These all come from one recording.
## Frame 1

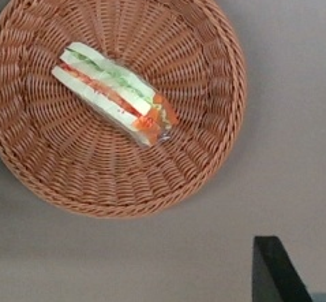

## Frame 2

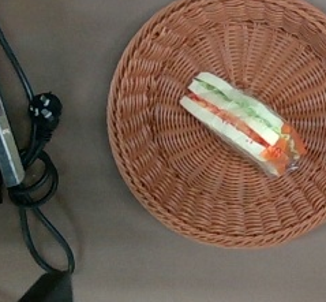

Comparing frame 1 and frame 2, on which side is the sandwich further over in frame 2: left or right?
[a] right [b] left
a

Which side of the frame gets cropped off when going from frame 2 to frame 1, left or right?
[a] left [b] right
a

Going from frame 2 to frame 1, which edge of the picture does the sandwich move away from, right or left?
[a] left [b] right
b

